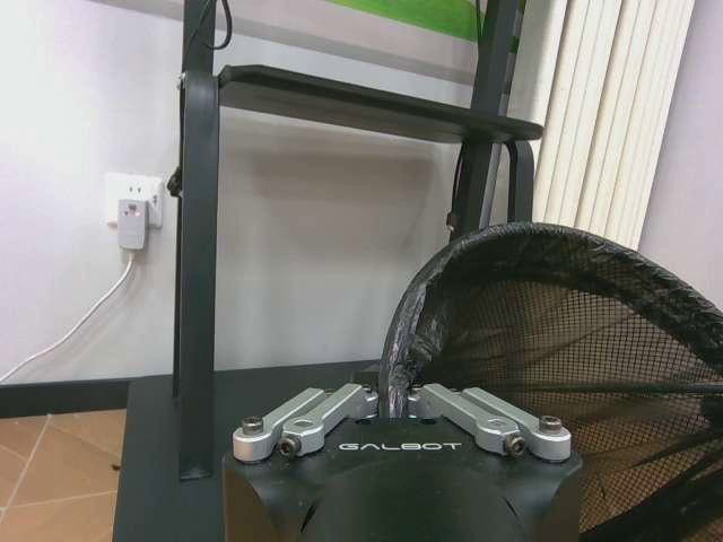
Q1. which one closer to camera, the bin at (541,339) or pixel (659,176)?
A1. The bin at (541,339)

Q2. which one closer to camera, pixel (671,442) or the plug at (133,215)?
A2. Pixel (671,442)

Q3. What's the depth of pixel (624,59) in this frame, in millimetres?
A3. 878 millimetres

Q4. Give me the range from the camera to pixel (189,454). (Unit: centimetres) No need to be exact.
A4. 55 centimetres

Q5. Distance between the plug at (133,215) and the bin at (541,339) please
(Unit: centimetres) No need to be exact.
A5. 68 centimetres

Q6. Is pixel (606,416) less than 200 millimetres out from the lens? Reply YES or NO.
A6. NO

